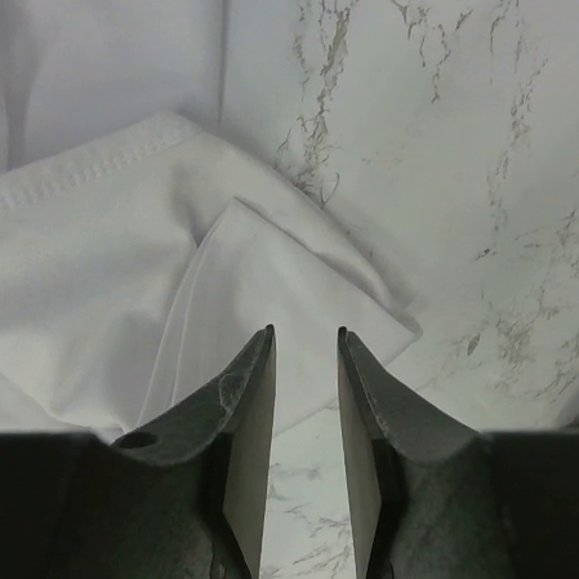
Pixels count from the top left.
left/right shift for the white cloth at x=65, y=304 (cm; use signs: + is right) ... -9.2
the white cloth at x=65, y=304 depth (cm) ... 19.2
